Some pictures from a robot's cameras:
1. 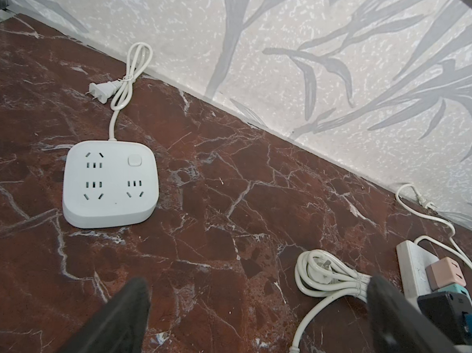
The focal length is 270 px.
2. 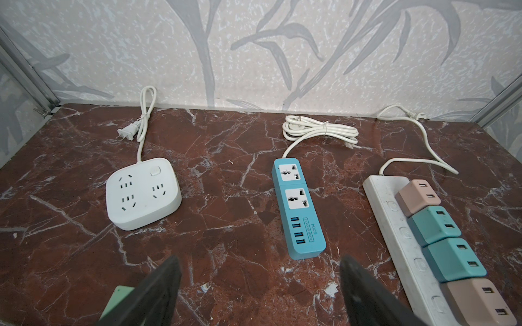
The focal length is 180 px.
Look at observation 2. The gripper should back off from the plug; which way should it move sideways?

left

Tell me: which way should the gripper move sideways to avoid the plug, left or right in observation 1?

right

